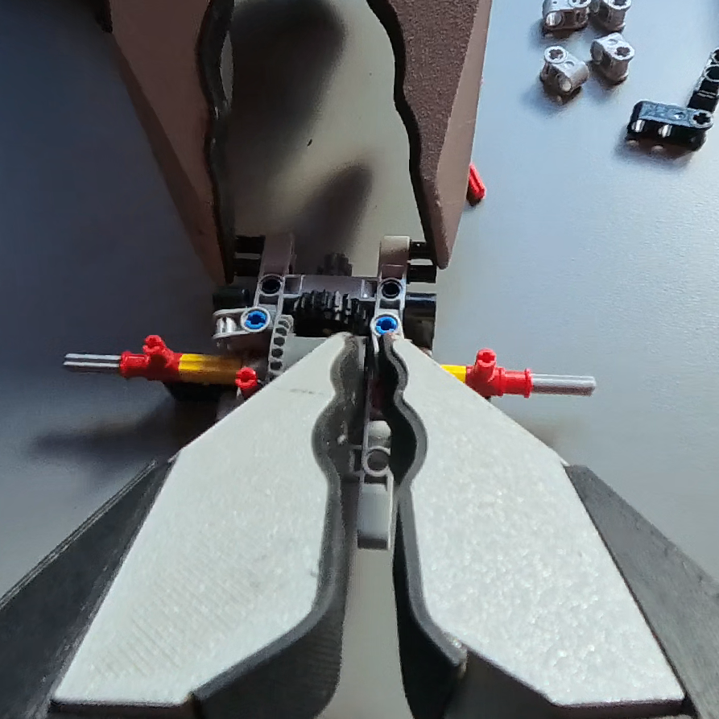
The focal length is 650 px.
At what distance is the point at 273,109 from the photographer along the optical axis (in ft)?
0.759

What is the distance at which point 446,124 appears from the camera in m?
0.158

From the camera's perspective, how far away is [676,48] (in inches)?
8.77

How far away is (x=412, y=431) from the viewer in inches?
4.04

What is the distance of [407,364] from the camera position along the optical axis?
4.75 inches

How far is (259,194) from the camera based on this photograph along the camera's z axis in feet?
0.704

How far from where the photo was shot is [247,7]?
0.258 metres

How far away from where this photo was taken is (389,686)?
14.3 cm

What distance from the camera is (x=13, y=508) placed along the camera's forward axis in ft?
0.571
